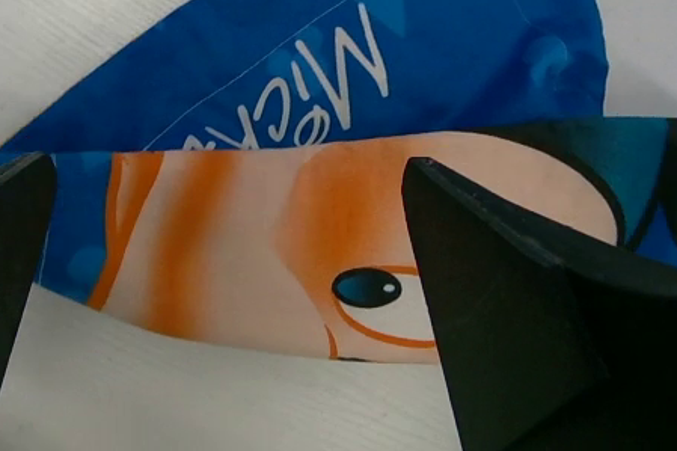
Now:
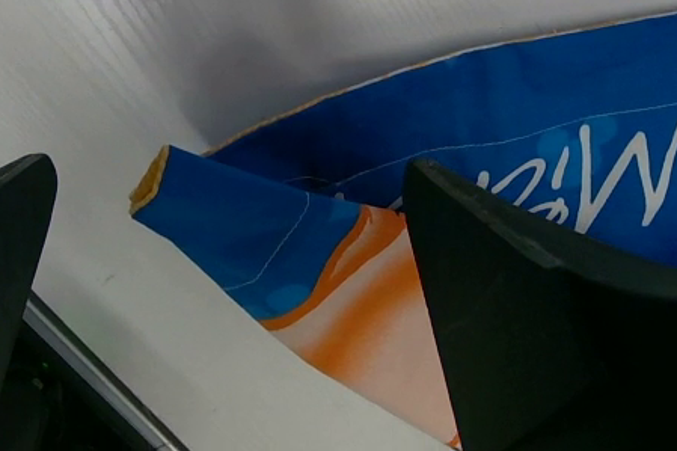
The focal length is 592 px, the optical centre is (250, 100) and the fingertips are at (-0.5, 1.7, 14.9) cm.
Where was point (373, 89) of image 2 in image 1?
[107, 69]
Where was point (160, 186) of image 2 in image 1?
out of view
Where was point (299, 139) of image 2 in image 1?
[66, 133]
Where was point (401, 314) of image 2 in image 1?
[213, 248]
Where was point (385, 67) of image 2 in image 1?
[112, 52]
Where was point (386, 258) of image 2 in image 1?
[163, 193]
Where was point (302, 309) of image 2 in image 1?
[109, 273]
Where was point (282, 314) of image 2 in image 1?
[95, 285]
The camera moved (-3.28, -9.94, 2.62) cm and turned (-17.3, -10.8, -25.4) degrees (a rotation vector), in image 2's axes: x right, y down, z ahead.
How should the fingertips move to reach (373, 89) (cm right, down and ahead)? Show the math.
Same point in image 1: (107, 69)
Lens distortion: small
Corrected for the turn = (107, 69) rotated by (17.3, 10.8, 25.4) degrees = (281, -149)
Parallax in y = -149 - 89 = -238 px
Pixels from centre = -149 - 100 = -249 px
Depth = (focal length · move down - pixels from centre · move ahead) / parallax = (592 · (-9.94) - (-249) · 2.62) / (-238) = (-5884.48 - (-652.38)) / (-238) = -5232.1 / (-238) = 22.0 cm
Right of the camera = (x - centre x) · depth / focal length = (373 - 250) · 22.0 / 592 = 4.6 cm
Down from the camera = (y - centre y) · depth / focal length = (89 - 100) · 22.0 / 592 = -0.4 cm
Offset = (right, down, depth) - fingertips = (4.6, -0.4, 22.0) - (-0.5, 1.7, 14.9) = (5.1, -2.1, 7.1) cm
If I closed now, would that point be between the fingertips? no
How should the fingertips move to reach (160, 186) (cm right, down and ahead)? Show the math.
Same point in image 1: out of view, so can't triangulate
Depth by eye ≈ 16.1 cm
Right of the camera = (x - centre x) · depth / focal length = (160 - 250) · 16.1 / 592 = -2.4 cm
Down from the camera = (y - centre y) · depth / focal length = (186 - 100) · 16.1 / 592 = 2.3 cm
Offset = (right, down, depth) - fingertips = (-2.4, 2.3, 16.1) - (-0.5, 1.7, 14.9) = (-1.9, 0.6, 1.2) cm
If I closed now, would that point be between the fingertips? maybe
